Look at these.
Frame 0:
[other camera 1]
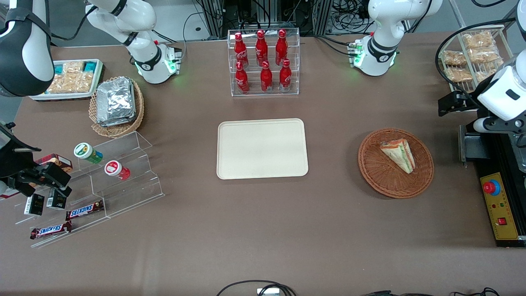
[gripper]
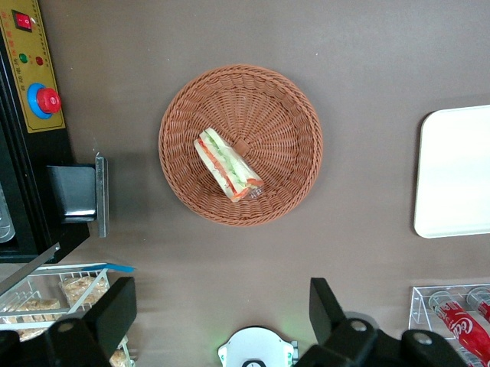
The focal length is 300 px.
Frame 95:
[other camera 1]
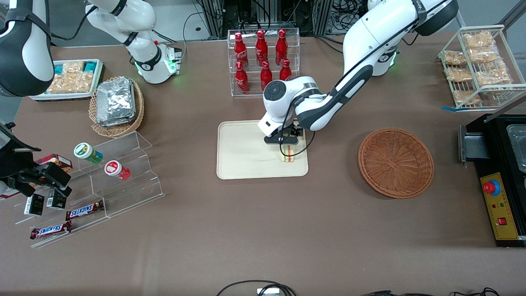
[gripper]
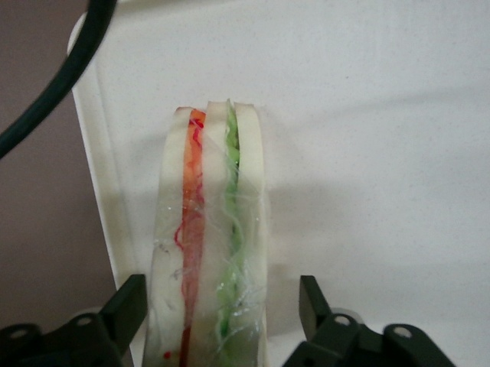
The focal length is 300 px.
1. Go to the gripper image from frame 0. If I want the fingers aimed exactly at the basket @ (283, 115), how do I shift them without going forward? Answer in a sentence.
To point right at the basket @ (283, 115), I need to shift 3.2 inches to the right and 4.7 inches up.
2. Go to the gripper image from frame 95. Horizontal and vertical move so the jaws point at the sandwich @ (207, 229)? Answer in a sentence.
The alignment correction needed for the sandwich @ (207, 229) in the tool frame is 0.2 inches to the left and 1.6 inches up.
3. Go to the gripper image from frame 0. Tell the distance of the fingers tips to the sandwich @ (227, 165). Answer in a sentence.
From the fingertips, the distance to the sandwich @ (227, 165) comes to 14.1 inches.
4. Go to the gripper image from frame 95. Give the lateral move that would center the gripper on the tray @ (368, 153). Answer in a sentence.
The off-center distance of the tray @ (368, 153) from the gripper centerline is 3.2 inches to the right.
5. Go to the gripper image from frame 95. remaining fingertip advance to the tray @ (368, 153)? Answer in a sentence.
The tray @ (368, 153) lies ahead of the gripper tips, along the gripper axis, by 0.6 inches.
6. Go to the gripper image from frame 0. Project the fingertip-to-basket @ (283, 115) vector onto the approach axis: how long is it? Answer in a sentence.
The approach depth from the fingertips to the basket @ (283, 115) is about 16.2 inches.
